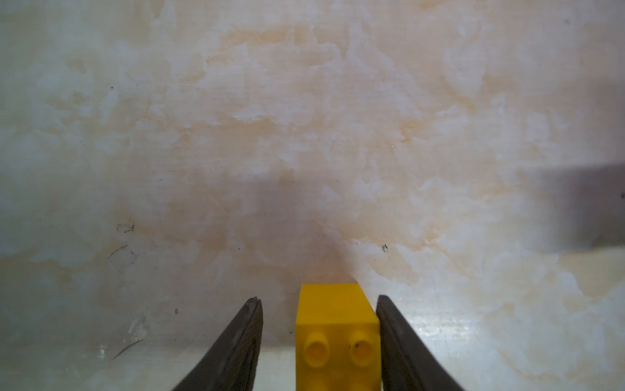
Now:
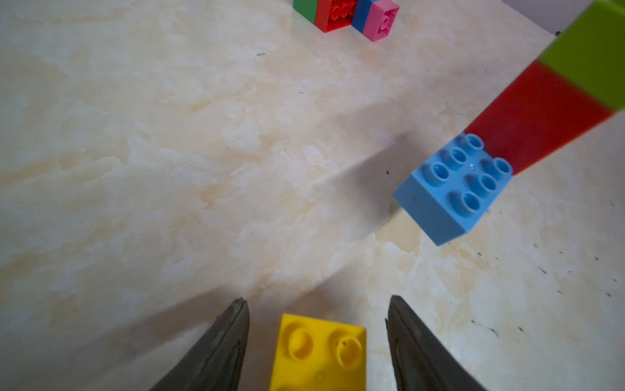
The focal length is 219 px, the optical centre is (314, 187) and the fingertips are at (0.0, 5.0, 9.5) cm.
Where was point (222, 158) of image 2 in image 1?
[434, 89]
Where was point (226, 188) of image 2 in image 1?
[426, 128]
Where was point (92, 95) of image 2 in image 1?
out of view
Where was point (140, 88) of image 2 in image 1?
out of view
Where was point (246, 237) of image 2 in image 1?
[428, 189]
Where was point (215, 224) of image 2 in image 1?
[405, 163]
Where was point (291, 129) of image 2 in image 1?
[527, 79]
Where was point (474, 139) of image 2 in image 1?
out of view
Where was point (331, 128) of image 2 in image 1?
[582, 98]
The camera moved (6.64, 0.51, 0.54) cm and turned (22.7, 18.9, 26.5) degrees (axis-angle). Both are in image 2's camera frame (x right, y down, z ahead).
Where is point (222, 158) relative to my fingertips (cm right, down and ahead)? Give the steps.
Same point in image 1: (434, 89)
Lens distortion: small
With the camera's turn undone = (434, 89) rotated by (-22.7, -18.9, -26.5) degrees = (319, 164)
Parallax in x = 319 - 222 = 97 px
Pixels from centre = 319 - 314 = 5 px
Depth = (focal length * move right - pixels from centre * move ahead) / parallax = (219 * 6.64 - 5 * 0.54) / 97 = (1454.16 - 2.7) / 97 = 1451.46 / 97 = 15.0 cm
Right of the camera = (x - centre x) * depth / focal length = (222 - 314) * 15.0 / 219 = -6.3 cm
Down from the camera = (y - centre y) * depth / focal length = (158 - 187) * 15.0 / 219 = -2.0 cm
From the fingertips = (right, down, depth) - fingertips = (-6.3, -2.0, 15.0) - (0.0, 5.0, 9.5) = (-6.3, -7.0, 5.5) cm
Would closing now pinch that exact spot? no
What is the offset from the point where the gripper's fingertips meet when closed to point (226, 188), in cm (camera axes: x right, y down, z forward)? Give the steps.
Same point in image 1: (426, 128)
Lens distortion: small
With the camera's turn undone = (426, 128) rotated by (-22.7, -18.9, -26.5) degrees = (330, 193)
Parallax in x = 330 - 226 = 104 px
Pixels from centre = 330 - 314 = 16 px
Depth = (focal length * move right - pixels from centre * move ahead) / parallax = (219 * 6.64 - 16 * 0.54) / 104 = (1454.16 - 8.64) / 104 = 1445.52 / 104 = 13.9 cm
Right of the camera = (x - centre x) * depth / focal length = (226 - 314) * 13.9 / 219 = -5.6 cm
Down from the camera = (y - centre y) * depth / focal length = (188 - 187) * 13.9 / 219 = 0.1 cm
From the fingertips = (right, down, depth) - fingertips = (-5.6, 0.1, 13.9) - (0.0, 5.0, 9.5) = (-5.6, -4.9, 4.4) cm
Would closing now pinch that exact spot? no
